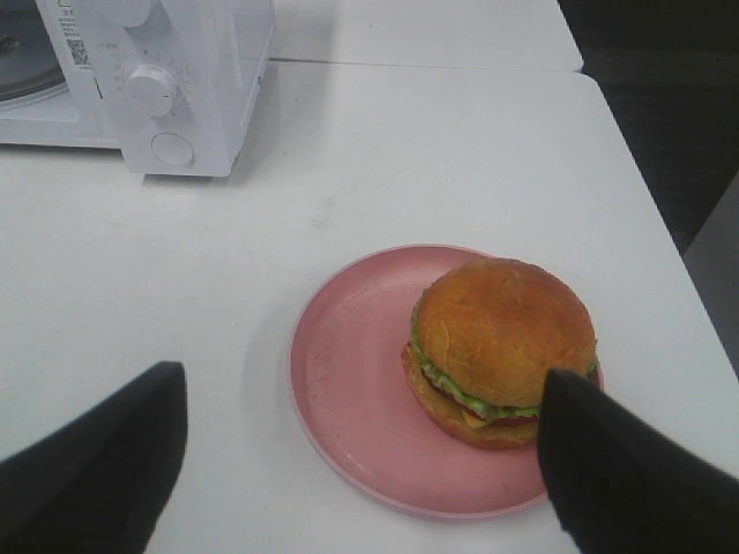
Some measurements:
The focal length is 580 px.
Suppose the round button at (173, 150) got nudged directly toward the burger. Would it move to the right or left in the image? right
From the camera's view, to catch the burger before it topples sideways into the round button at (173, 150), put the support on its left or right side? left
Consider two claims. First: the round button at (173, 150) is farther from the lens than the burger. Second: the burger is farther from the lens than the round button at (173, 150). Which one is correct, the second claim or the first claim? the first claim
Relative to the round button at (173, 150), does the burger belong to the foreground or the background of the shot? the foreground
